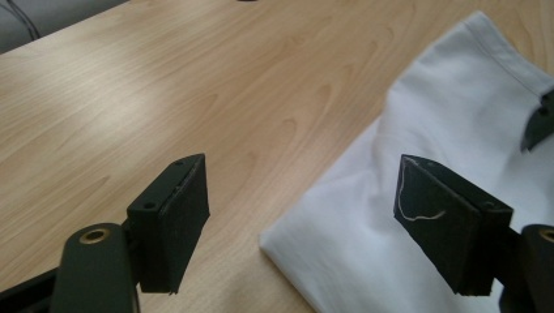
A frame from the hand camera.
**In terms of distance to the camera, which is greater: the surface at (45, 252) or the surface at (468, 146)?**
the surface at (468, 146)

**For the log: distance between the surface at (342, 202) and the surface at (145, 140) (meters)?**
about 0.14 m

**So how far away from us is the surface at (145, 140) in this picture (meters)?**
about 0.20 m

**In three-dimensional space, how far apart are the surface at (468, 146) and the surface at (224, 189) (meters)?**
about 0.17 m

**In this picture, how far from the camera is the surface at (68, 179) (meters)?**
about 0.18 m

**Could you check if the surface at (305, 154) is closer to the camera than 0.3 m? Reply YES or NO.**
YES

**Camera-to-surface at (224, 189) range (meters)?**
about 0.18 m

